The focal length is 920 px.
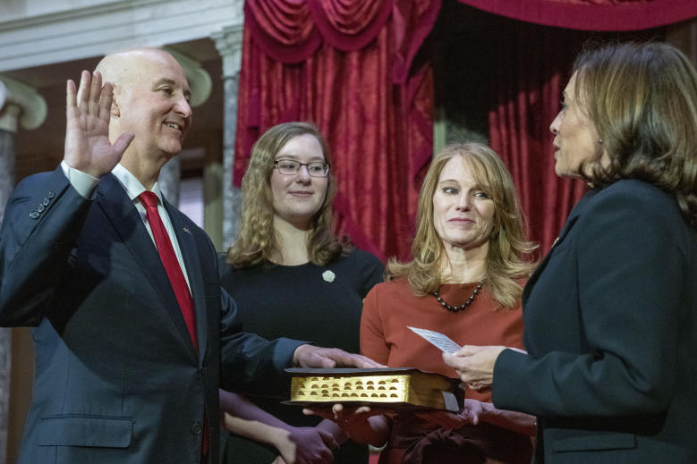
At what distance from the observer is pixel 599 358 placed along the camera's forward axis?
58.6 inches

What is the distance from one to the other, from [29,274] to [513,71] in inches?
167

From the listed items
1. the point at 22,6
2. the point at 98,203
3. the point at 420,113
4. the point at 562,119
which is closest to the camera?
the point at 562,119

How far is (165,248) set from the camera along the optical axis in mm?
2120

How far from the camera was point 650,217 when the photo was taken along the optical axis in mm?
1487

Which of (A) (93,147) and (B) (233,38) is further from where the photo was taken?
(B) (233,38)

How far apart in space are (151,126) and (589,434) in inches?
50.7

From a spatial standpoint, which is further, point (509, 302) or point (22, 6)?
point (22, 6)

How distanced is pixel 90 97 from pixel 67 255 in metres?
0.33

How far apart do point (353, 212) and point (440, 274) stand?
2.82 metres

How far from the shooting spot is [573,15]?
4558mm

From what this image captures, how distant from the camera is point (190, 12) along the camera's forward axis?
5.95 meters

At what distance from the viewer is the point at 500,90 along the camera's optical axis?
5543 millimetres

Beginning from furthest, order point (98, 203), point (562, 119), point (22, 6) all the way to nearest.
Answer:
point (22, 6) > point (98, 203) > point (562, 119)

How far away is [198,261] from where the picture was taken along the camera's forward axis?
2185 mm

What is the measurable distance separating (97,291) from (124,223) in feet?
0.59

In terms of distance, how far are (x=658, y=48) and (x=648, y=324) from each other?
0.52 meters

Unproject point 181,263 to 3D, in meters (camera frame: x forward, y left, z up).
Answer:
(2.16, 0.39, -0.07)

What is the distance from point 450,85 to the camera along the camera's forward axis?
18.5 ft

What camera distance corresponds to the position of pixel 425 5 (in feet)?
16.3

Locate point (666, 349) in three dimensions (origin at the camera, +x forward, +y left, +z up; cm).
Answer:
(142, -49, -18)

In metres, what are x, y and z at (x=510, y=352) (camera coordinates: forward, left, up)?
(1.61, -0.28, -0.21)

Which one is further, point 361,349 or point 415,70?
point 415,70
